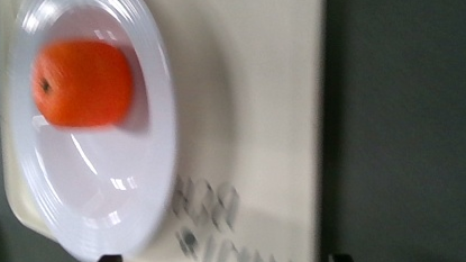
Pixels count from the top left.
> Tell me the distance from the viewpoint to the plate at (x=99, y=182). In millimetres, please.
Somewhere near 368 mm.
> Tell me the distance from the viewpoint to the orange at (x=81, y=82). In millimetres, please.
Somewhere near 283 mm.
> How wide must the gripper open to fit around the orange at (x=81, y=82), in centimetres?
6.7 cm, roughly.
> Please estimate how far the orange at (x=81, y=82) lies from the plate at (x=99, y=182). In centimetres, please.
Around 11.6 cm, point to point.
